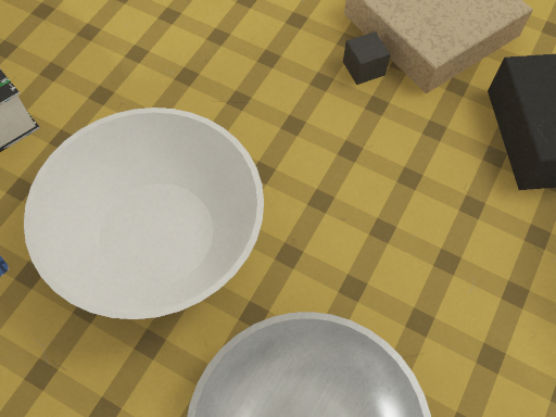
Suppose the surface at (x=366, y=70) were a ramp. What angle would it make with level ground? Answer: ~90 degrees
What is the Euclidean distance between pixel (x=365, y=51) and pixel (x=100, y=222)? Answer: ~172 millimetres
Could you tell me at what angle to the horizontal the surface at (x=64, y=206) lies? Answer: ~55 degrees
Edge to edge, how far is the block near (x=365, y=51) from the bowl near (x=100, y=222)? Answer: ~92 millimetres
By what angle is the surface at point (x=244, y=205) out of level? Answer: ~59 degrees
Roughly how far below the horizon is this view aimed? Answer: ~63 degrees
